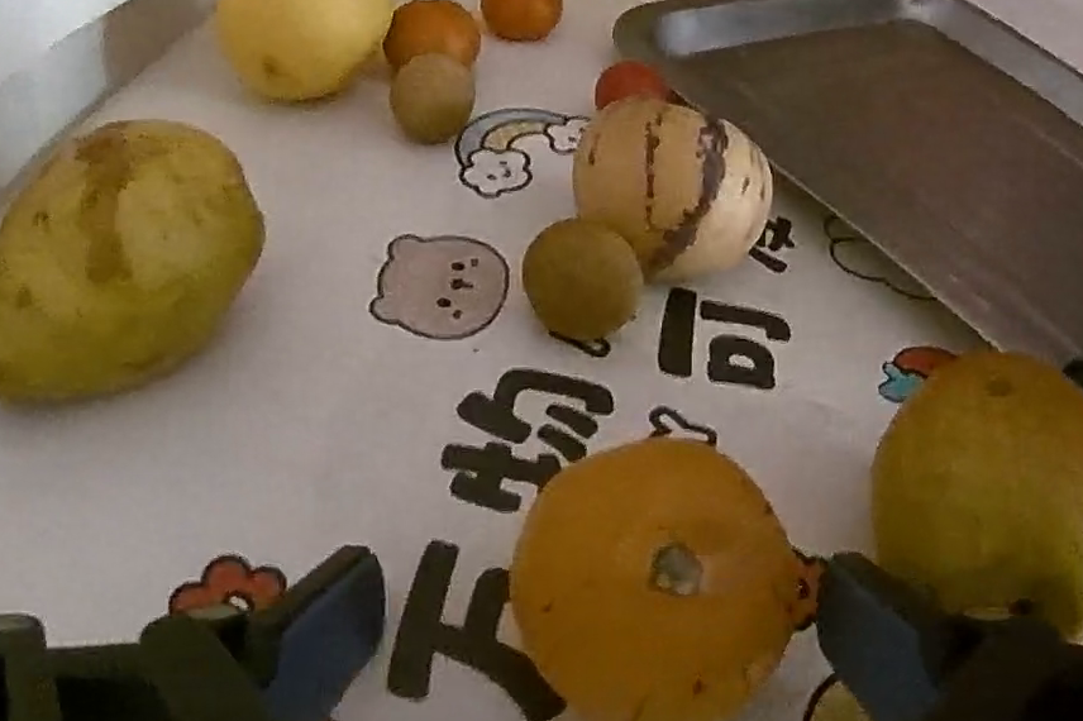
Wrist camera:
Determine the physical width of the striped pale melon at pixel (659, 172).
4.9 centimetres.
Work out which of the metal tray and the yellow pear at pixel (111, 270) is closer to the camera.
The yellow pear.
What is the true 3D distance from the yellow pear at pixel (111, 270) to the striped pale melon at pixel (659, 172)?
12.0 centimetres.
